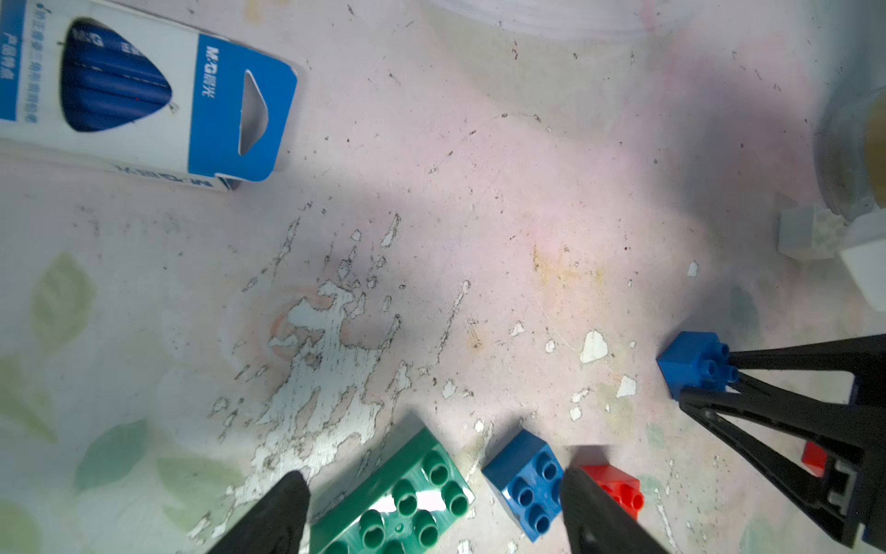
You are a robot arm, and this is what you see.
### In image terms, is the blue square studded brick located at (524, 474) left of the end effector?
nope

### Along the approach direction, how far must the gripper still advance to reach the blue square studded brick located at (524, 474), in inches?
roughly 1.2 in

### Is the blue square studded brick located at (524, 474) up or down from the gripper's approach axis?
down

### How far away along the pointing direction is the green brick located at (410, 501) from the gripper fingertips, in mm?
roughly 16 mm

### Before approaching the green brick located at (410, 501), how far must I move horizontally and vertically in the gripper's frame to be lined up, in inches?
left 0.4 in; down 1.6 in

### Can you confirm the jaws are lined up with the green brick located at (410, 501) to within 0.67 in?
nope

